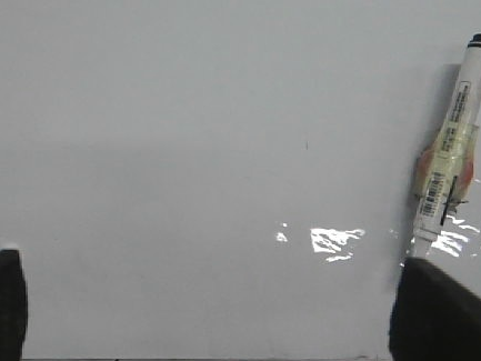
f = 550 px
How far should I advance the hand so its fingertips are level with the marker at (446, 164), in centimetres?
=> I'd say 17.3 centimetres.
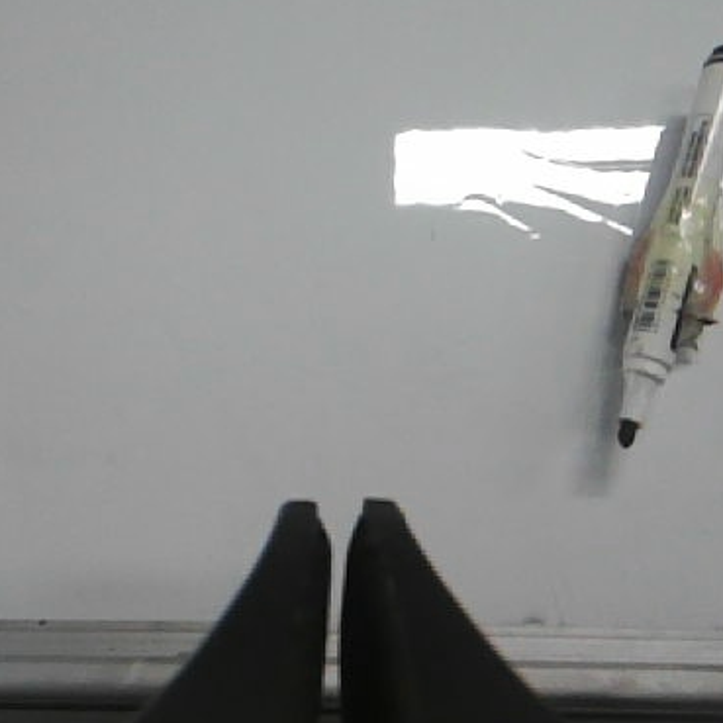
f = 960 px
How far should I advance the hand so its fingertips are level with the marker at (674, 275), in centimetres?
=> I'd say 17.5 centimetres.
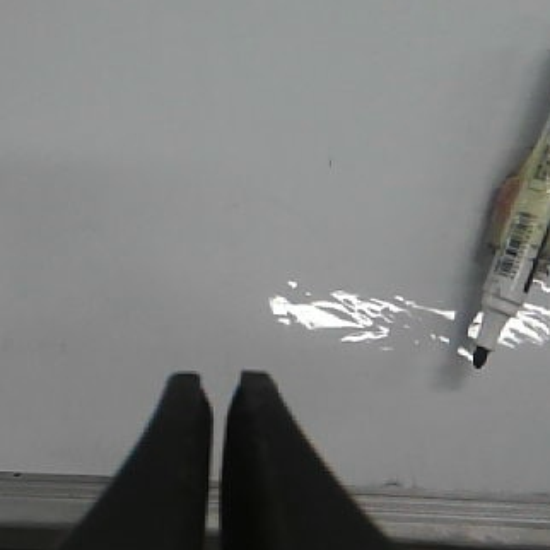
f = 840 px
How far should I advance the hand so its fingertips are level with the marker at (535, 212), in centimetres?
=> I'd say 17.6 centimetres.
